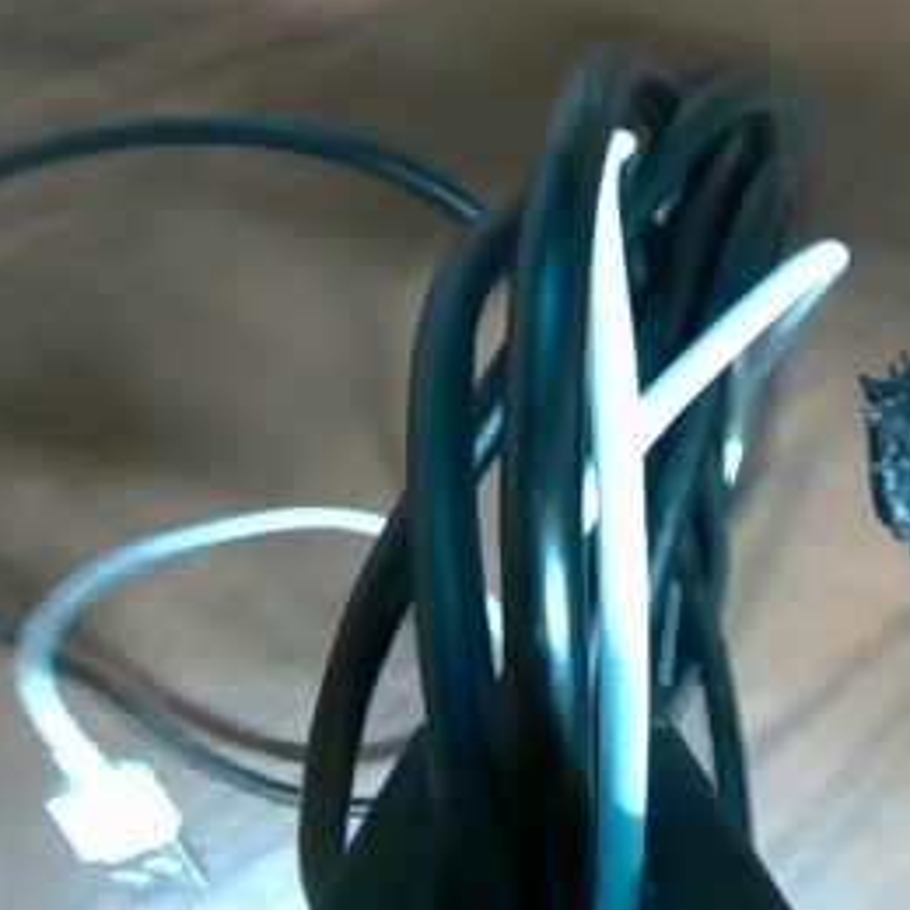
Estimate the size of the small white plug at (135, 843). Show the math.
Real size ≈ 3.1 cm
Edges: (91, 777), (163, 885)
Apparent size = √((163 - 91)² + (885 - 777)²) = 130 px
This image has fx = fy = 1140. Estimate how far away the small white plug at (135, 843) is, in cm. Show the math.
Depth = focal length × real size / apparent size = 1140 × 3.1 / 130 = 27.2 cm
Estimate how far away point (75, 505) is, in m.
0.282
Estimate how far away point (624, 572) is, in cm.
7.9
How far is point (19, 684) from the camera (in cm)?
26.8
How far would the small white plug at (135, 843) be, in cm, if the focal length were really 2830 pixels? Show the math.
Depth = focal length × real size / apparent size = 2830 × 3.1 / 130 = 67.5 cm
